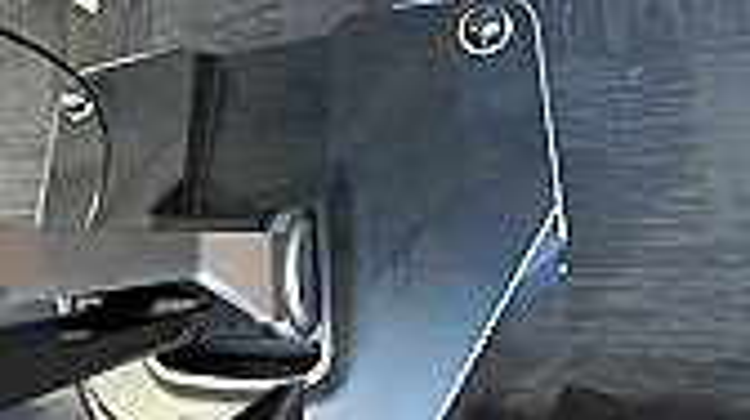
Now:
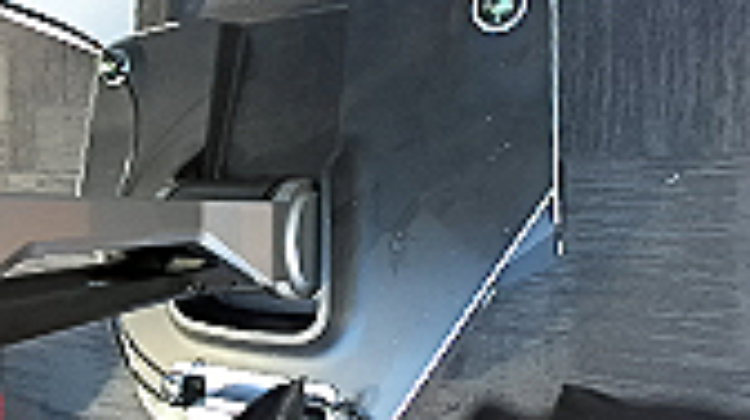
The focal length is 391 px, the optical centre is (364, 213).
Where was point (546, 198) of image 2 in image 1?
[551, 216]
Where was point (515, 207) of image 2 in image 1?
[521, 226]
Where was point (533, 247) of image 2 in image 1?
[542, 265]
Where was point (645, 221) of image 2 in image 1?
[626, 234]
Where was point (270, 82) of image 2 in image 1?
[251, 112]
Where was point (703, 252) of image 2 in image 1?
[683, 261]
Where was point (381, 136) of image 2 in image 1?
[376, 160]
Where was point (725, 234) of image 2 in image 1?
[701, 242]
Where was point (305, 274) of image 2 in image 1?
[306, 310]
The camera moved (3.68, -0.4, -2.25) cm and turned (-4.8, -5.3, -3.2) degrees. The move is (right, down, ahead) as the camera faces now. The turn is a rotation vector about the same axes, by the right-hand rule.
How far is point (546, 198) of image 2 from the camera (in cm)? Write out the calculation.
Match in image 1: (551, 216)
Lens distortion: small
With the camera's turn undone = (551, 216) rotated by (4.8, 5.3, 3.2) degrees = (598, 195)
Shift in x = 598 - 546 = 52 px
Pixels from centre = 598 - 364 = 234 px
Depth = (focal length * move right - pixels from centre * move ahead) / shift = (391 * 3.68 - 234 * (-2.25)) / 52 = (1438.88 - (-526.5)) / 52 = 1965.38 / 52 = 37.8 cm
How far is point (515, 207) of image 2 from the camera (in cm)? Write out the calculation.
Match in image 1: (521, 226)
Lens distortion: small
With the camera's turn undone = (521, 226) rotated by (4.8, 5.3, 3.2) degrees = (565, 203)
Shift in x = 565 - 515 = 50 px
Pixels from centre = 565 - 364 = 201 px
Depth = (focal length * move right - pixels from centre * move ahead) / shift = (391 * 3.68 - 201 * (-2.25)) / 50 = (1438.88 - (-452.25)) / 50 = 1891.13 / 50 = 37.8 cm
